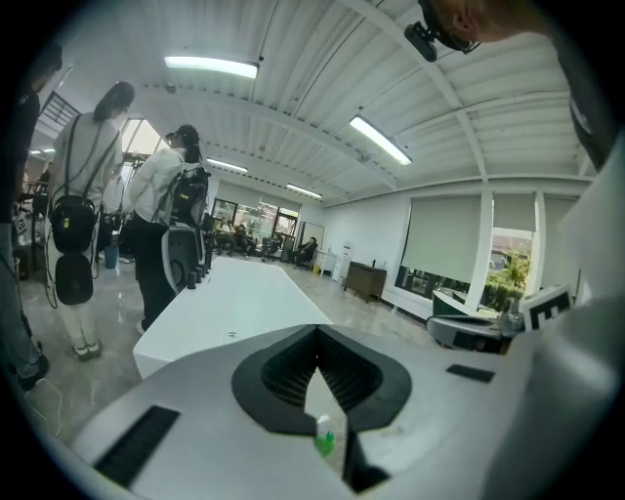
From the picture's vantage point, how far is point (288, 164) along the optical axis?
368.6 centimetres

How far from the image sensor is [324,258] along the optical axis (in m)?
4.88

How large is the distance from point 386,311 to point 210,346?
3046mm

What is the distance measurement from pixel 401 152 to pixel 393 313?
282.3 cm

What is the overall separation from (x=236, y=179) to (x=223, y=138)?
1.51 meters

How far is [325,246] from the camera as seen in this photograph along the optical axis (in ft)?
17.60

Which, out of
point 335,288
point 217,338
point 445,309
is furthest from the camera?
point 335,288

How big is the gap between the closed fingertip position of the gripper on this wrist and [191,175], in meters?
1.07

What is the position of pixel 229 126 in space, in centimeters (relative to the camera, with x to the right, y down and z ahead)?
(-174.7, -260.2, 228.8)

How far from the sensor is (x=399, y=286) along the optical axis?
3001mm

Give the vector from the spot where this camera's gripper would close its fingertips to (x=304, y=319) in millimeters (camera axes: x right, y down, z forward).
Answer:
(-56, 294, 591)

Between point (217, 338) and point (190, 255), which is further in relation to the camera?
point (190, 255)

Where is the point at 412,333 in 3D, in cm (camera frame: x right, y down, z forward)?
(152.2, 127.7, 185.5)

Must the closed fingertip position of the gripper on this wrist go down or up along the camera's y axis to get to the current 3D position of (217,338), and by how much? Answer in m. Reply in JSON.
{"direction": "down", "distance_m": 0.250}

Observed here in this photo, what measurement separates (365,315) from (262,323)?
2.17 meters

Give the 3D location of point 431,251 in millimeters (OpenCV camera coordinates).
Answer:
(2393, 11, 2555)

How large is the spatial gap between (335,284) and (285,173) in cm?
345.0

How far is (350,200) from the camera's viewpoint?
465.2cm

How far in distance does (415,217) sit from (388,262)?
1.22 metres

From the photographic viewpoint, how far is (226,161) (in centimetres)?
334.8

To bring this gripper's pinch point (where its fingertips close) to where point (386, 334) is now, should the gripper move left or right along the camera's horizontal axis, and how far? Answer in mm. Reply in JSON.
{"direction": "right", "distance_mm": 986}

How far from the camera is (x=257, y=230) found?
15.050 feet

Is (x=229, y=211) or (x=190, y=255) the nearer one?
(x=190, y=255)

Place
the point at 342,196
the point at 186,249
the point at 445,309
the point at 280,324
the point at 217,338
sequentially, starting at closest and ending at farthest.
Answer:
the point at 217,338 → the point at 280,324 → the point at 186,249 → the point at 445,309 → the point at 342,196

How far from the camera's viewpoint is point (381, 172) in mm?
2819

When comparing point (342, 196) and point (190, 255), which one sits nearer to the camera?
point (190, 255)

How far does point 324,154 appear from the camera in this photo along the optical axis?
2.91 m
